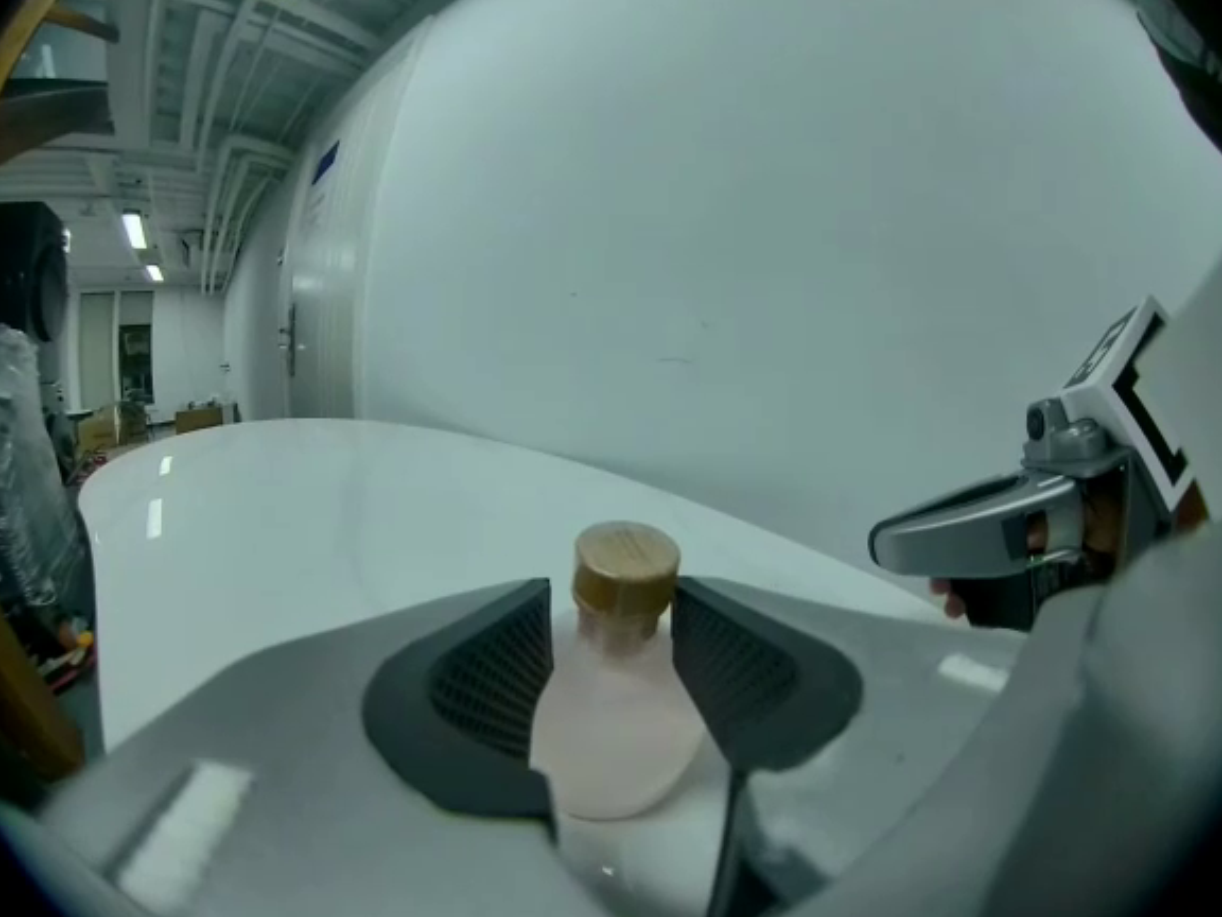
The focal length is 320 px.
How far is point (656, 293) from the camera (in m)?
0.382
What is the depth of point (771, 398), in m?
0.340
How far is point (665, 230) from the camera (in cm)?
36.4
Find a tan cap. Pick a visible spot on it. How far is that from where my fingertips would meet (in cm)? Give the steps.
Where the fingertips would meet: pixel (628, 570), depth: about 11.0 cm
Tan cap: pixel (624, 563), depth: about 8.3 cm
Ahead = object depth - fingertip depth = 8.3 - 11.0 = -2.7 cm
Right of the fingertips: about -0.3 cm
Down from the fingertips: about -1.5 cm
Distance = sqrt(ahead^2 + right^2 + down^2) = sqrt((-2.7)^2 + (-0.3)^2 + (-1.5)^2) = 3.1 cm
